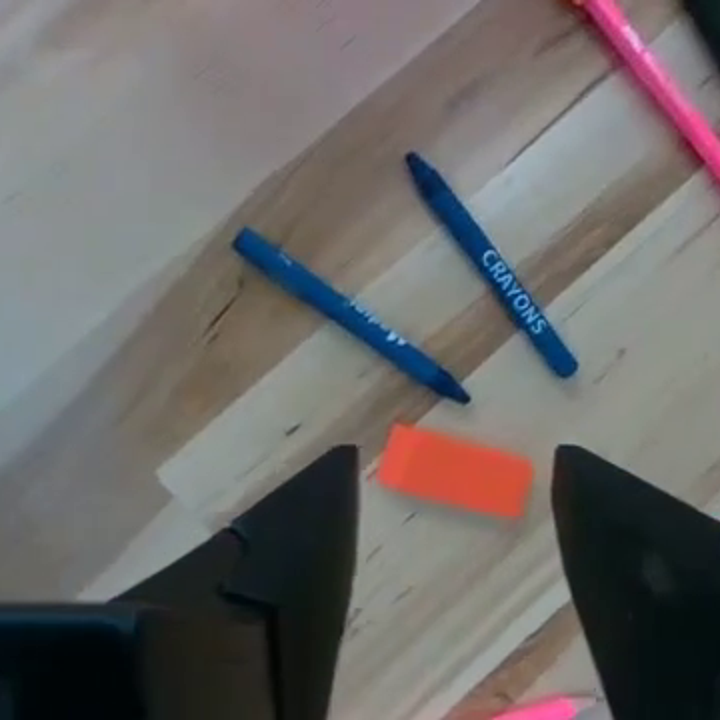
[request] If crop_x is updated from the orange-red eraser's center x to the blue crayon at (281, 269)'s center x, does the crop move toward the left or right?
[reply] left
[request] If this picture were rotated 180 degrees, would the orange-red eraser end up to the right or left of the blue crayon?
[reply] left
